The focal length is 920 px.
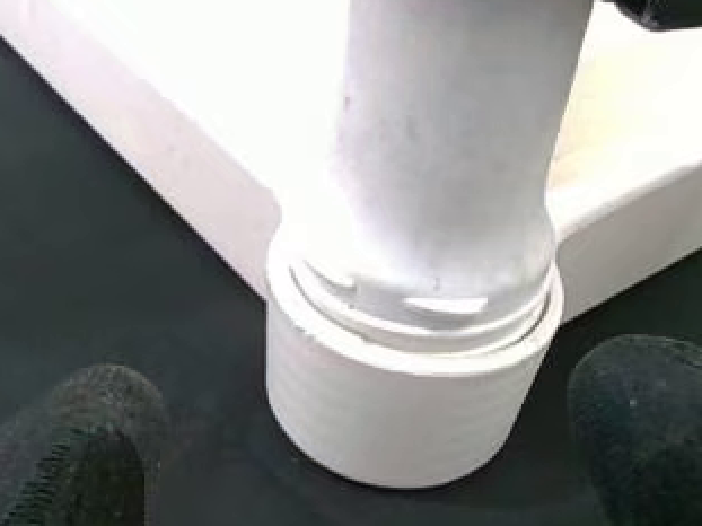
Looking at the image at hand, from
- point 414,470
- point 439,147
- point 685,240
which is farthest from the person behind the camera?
point 685,240

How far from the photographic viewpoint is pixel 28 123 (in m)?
0.287

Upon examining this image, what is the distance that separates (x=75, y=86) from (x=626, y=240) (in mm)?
157

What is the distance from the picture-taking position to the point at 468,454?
0.184 m

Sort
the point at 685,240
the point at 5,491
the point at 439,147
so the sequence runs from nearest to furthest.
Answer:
1. the point at 5,491
2. the point at 439,147
3. the point at 685,240

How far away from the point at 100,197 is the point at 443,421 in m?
0.135

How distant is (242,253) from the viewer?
219 millimetres

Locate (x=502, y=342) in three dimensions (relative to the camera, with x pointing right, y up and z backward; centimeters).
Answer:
(2.7, -1.4, -16.5)

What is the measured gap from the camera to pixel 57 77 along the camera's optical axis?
270 mm

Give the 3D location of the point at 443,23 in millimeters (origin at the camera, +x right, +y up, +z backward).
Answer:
(13, 32, -126)

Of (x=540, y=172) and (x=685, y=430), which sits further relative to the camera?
(x=540, y=172)

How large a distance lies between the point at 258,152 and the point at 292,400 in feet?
0.191

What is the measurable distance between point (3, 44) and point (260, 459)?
0.208 m

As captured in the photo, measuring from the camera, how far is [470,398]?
169mm

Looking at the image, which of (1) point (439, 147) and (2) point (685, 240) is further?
(2) point (685, 240)

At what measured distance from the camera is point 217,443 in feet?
0.642

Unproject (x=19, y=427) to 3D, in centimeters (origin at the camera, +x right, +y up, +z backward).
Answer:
(-3.0, -1.5, -8.2)

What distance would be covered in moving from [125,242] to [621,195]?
12.9 centimetres

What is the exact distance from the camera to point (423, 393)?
0.165 metres

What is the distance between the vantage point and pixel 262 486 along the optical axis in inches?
7.39

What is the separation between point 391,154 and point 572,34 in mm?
32

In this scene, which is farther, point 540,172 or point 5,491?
point 540,172

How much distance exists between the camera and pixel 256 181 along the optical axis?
20.2cm
